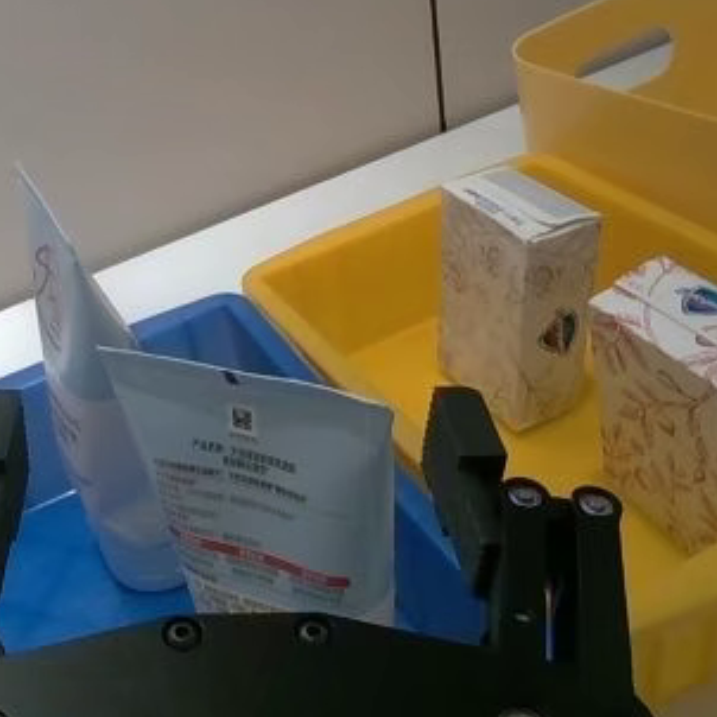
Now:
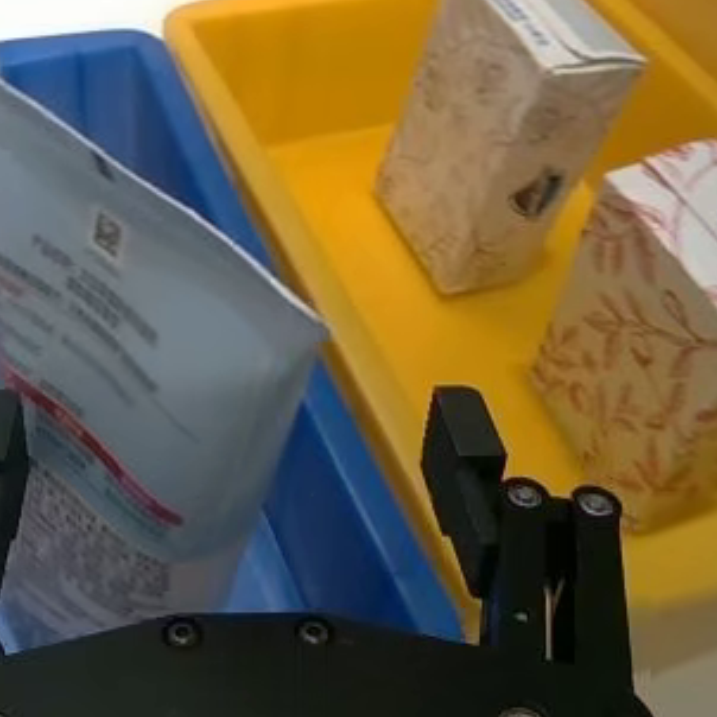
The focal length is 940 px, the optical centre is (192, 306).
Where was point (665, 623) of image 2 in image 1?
out of view
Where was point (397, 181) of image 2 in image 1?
[454, 354]
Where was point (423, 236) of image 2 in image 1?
[487, 390]
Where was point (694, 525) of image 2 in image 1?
out of view
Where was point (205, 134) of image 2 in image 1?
[293, 350]
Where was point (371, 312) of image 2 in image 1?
hidden
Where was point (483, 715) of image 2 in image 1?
on the gripper
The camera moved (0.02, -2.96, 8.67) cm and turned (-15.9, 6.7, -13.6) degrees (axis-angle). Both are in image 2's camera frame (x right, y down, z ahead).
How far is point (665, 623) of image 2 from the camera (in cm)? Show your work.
Match in image 1: out of view, so can't triangulate
Estimated depth ≈ 26.7 cm
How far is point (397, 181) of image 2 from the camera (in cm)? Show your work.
Match in image 1: (454, 354)
Lens distortion: small
Corrected for the turn = (454, 354) rotated by (15.9, -6.7, 13.6) degrees = (355, 141)
Disparity in x = 355 − 397 = -42 px
Pixels from centre = 355 − 192 = 163 px
Depth = (focal length × move right − pixels from centre × move ahead) / disparity = (940 × 0.02 − 163 × 8.67) / (-42) = (18.8 − 1413.21) / (-42) = -1394.41 / (-42) = 33.2 cm
